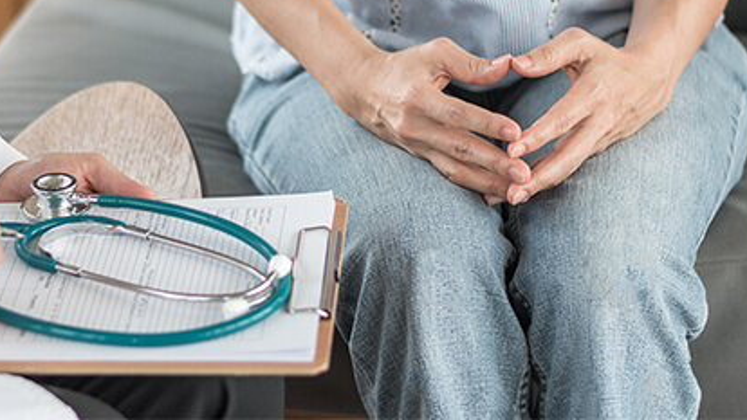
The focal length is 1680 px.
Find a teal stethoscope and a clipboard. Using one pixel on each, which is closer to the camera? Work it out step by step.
Teal stethoscope: pixel (74, 210), depth ≈ 104.9 cm
Clipboard: pixel (139, 366), depth ≈ 92.0 cm
Compare the depths: 92.0 < 104.9
Closer to the camera: clipboard
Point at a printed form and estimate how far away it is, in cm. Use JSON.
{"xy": [145, 273], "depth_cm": 100.4}
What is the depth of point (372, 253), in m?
1.168
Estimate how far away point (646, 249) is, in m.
1.157
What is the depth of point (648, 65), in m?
1.241
